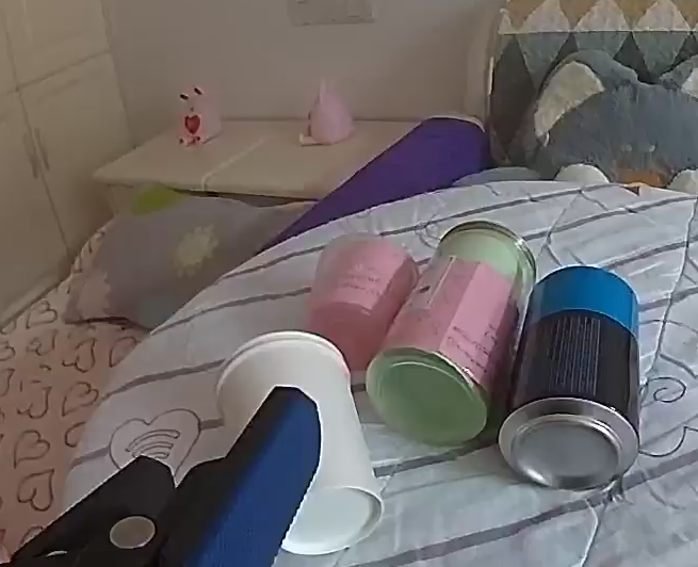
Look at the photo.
From the camera's point of view, is point column 82, row 94 or point column 453, row 356 farther away? Tell me briefly. Answer: Point column 82, row 94 is deeper.
How far does point column 171, row 150 lie from the point of view of this shot, in centimetres? Tell me briefly. Answer: Around 173.8 centimeters.
How far is point column 171, row 150 located from point column 513, row 33, in centimetres? Tell me briefly. Answer: It's about 100.5 centimeters.
Estimate the distance from the camera to point column 41, row 200. Measure in centimetres. Tell me briefly. Answer: About 193.2 centimeters.
Ranking point column 591, row 63 and point column 493, row 61 by distance from the camera, which comes out farther? Tell me briefly. Answer: Point column 493, row 61, by depth.
What's the as-the-crow-flies distance from point column 493, row 61 to point column 82, row 94, in centimetres? Tell me briefly. Answer: They're about 144.3 centimeters apart.
i need the depth for point column 513, row 33
Measure in centimetres. Tell me briefly. Answer: Looks like 112.9 centimeters.
Kindly provide the distance between point column 41, row 200 and point column 453, row 356. Measure in centimetres. Tell me briefly. Answer: Somewhere around 195.0 centimeters.
